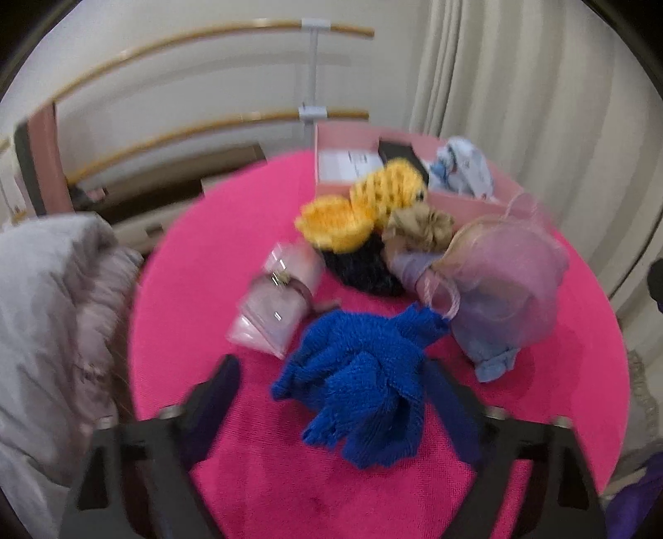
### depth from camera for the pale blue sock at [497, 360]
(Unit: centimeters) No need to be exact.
The pale blue sock at [497, 360] sits about 17cm away.

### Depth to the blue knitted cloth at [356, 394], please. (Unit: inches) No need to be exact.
It's about 4in away.

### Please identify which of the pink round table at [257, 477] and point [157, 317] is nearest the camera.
Going with the pink round table at [257, 477].

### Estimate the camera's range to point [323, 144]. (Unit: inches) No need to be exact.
Approximately 16in.

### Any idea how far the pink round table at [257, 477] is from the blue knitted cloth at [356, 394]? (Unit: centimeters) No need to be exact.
The distance is about 10cm.

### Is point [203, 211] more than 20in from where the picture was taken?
No.

